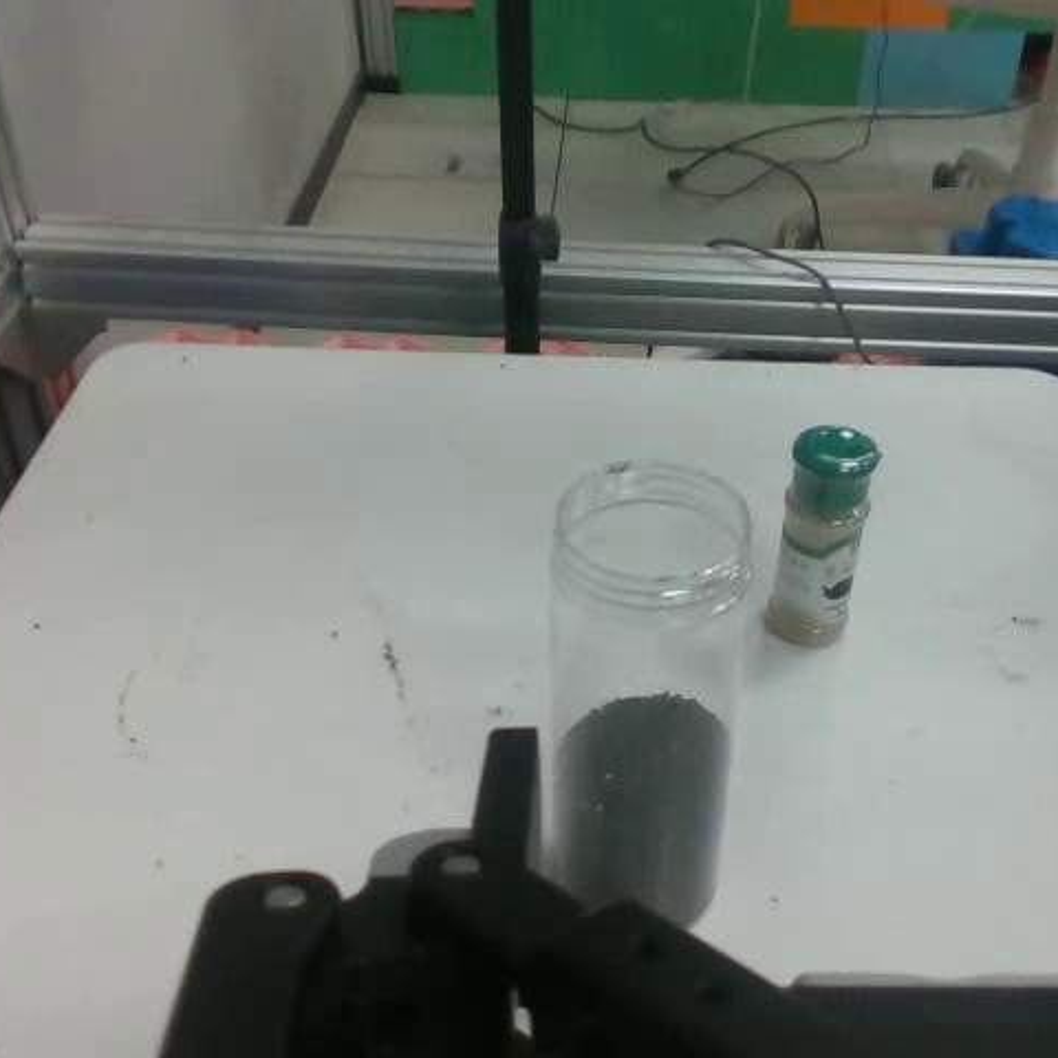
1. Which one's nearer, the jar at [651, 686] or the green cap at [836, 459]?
the jar
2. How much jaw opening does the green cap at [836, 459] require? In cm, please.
3.4 centimeters
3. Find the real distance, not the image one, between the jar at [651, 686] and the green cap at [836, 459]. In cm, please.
19.4 centimeters
